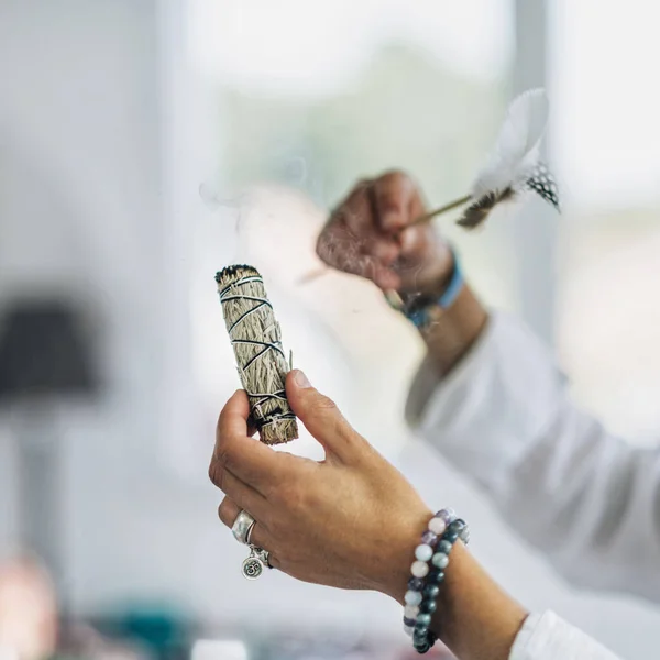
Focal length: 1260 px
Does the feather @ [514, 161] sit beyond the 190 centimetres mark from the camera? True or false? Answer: False.
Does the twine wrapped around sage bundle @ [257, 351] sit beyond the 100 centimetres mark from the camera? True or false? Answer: False.
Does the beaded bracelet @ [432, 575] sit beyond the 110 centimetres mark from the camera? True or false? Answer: False.
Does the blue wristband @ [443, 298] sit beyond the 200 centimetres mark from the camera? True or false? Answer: False.
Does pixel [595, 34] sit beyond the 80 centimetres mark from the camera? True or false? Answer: True.
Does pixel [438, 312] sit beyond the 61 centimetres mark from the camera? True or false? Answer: True.
